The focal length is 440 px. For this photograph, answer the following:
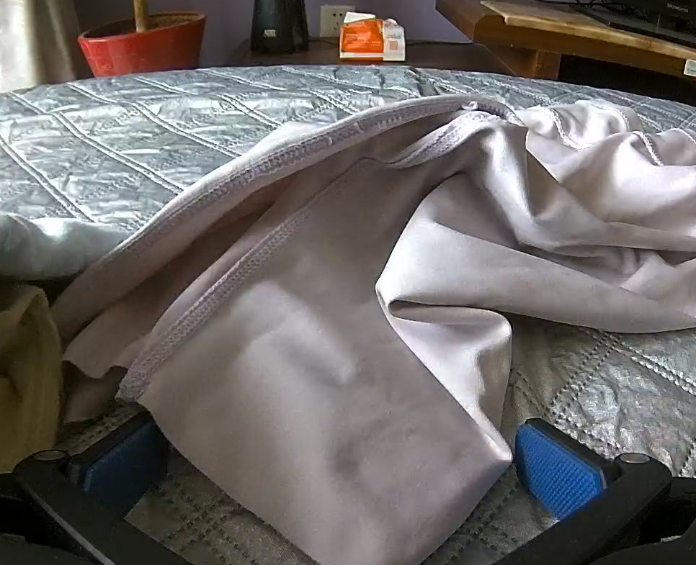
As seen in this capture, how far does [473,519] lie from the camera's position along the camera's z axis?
11.7 centimetres

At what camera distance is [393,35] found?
70.9 centimetres

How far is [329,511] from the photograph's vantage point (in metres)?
0.110

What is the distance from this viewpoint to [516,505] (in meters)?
0.119

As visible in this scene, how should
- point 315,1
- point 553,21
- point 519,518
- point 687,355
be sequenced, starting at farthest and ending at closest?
point 315,1 → point 553,21 → point 687,355 → point 519,518

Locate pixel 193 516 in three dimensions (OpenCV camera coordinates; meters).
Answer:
(-0.046, 0.069, 0.115)

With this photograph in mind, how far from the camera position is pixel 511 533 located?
0.371 ft

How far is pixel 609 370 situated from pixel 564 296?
0.038 m

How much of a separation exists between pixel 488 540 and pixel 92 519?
0.105 metres

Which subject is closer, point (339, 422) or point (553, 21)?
point (339, 422)

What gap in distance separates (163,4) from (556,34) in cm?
94.3

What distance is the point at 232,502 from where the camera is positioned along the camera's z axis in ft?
0.390

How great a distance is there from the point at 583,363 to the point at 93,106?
44.3cm

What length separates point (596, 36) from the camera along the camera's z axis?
0.722 m

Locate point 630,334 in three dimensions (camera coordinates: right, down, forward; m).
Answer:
(0.124, 0.022, 0.169)

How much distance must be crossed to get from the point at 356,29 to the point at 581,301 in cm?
74.2

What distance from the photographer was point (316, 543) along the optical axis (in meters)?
0.107

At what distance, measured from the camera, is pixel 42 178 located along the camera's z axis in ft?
0.872

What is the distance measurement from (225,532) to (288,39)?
842 millimetres

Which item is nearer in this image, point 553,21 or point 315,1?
point 553,21

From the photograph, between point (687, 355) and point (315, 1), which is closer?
point (687, 355)

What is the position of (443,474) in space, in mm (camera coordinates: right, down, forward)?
(27, 54, 117)

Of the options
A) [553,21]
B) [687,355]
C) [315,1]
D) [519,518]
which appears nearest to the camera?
[519,518]
